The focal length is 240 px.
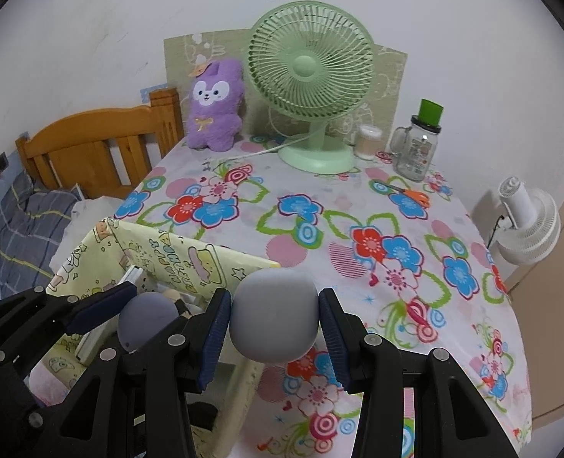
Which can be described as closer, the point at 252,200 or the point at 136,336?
the point at 136,336

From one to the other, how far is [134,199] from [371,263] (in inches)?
16.21

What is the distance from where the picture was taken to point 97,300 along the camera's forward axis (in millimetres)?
101

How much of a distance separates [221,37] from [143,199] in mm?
416

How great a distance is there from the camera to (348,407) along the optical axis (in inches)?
6.74

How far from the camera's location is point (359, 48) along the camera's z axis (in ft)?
0.844

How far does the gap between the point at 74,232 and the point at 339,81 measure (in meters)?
0.632

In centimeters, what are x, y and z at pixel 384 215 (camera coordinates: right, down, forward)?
(17.5, -2.4, 37.7)

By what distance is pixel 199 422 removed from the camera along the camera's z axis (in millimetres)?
143

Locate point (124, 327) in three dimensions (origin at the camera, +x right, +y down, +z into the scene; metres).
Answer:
(-0.096, 0.059, 0.111)

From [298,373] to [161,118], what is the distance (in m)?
0.625

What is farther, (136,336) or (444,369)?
(136,336)

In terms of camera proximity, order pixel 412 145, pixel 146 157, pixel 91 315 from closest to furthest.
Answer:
pixel 91 315
pixel 412 145
pixel 146 157

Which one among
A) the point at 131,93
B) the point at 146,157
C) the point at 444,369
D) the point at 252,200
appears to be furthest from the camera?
the point at 146,157

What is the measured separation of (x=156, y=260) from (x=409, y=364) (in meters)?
0.221

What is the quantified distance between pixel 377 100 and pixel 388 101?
2.8 cm

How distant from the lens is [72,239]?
386mm

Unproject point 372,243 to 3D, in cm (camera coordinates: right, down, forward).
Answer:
(13.3, 2.0, 32.9)

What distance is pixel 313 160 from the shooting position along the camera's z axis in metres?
0.453

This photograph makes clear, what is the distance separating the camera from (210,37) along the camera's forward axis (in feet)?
1.330

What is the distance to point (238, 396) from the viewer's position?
10.6 centimetres

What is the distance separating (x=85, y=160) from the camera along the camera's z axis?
0.600 m

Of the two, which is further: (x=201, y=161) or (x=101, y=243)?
(x=201, y=161)
